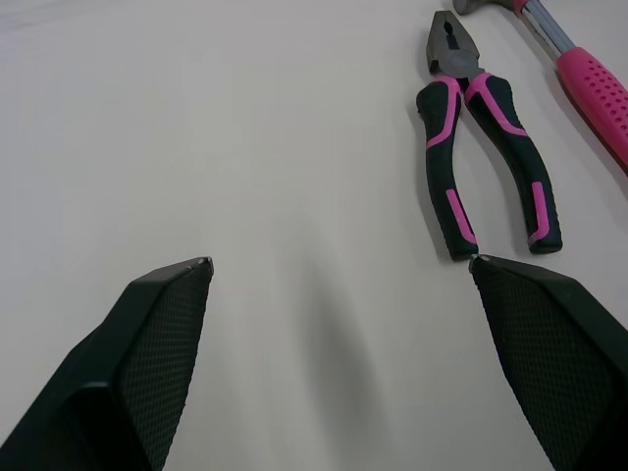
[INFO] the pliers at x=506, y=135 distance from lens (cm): 19.3
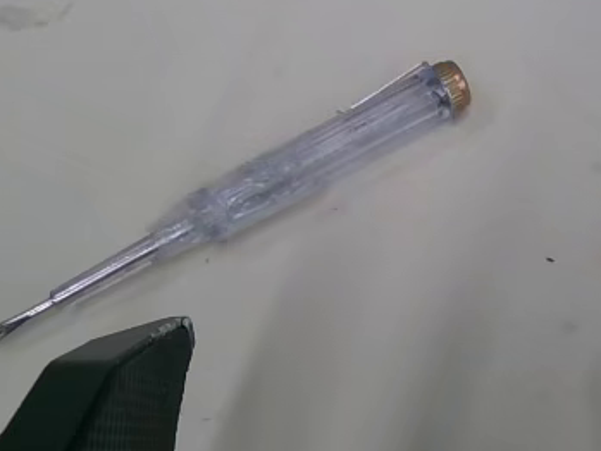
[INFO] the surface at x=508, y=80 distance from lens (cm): 16.2
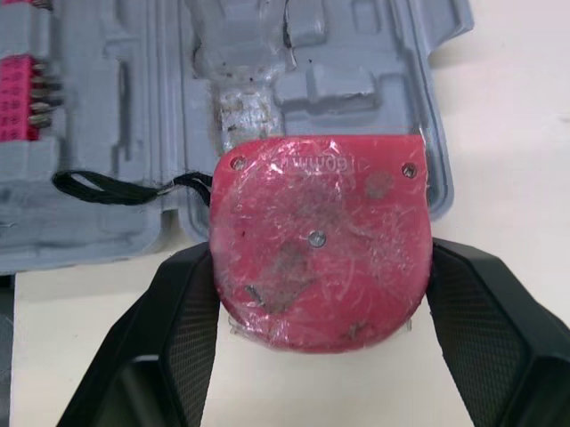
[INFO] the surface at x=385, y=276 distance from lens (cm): 8.6
